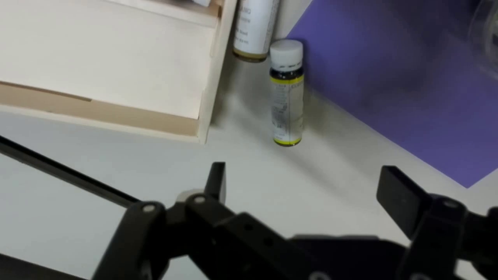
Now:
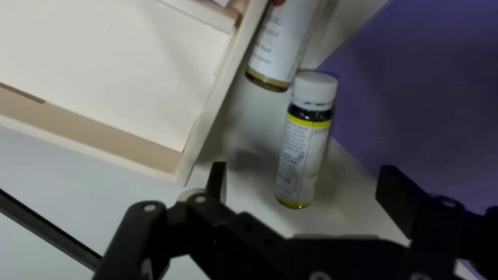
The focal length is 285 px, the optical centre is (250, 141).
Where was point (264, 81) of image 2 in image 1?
[247, 56]
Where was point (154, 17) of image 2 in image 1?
[156, 22]
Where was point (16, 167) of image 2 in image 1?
[79, 151]
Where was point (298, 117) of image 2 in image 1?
[278, 78]
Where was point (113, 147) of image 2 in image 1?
[148, 124]
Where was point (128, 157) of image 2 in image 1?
[160, 129]
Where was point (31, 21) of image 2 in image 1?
[69, 43]
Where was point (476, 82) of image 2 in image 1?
[415, 23]
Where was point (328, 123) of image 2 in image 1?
[301, 77]
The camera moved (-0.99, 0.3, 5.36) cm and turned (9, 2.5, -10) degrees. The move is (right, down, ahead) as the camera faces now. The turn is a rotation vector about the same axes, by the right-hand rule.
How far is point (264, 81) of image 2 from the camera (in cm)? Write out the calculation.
Same point in image 1: (247, 56)
Lens distortion: small
With the camera's turn undone = (247, 56) rotated by (-9, -2.5, 10) degrees = (245, 102)
Shift in y = 102 − 81 = 21 px
Pixels from centre = 102 − 141 = -39 px
Depth = (focal length × move down − pixels from centre × move ahead) / shift = (285 × 0.3 − (-39) × 5.36) / 21 = (85.5 − (-209.04)) / 21 = 294.54 / 21 = 14.0 cm
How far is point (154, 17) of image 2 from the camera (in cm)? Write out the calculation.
Same point in image 1: (156, 22)
Lens distortion: small
With the camera's turn undone = (156, 22) rotated by (-9, -2.5, 10) degrees = (165, 56)
Shift in y = 56 − 17 = 39 px
Pixels from centre = 56 − 141 = -85 px
Depth = (focal length × move down − pixels from centre × move ahead) / shift = (285 × 0.3 − (-85) × 5.36) / 39 = (85.5 − (-455.6)) / 39 = 541.1 / 39 = 13.9 cm
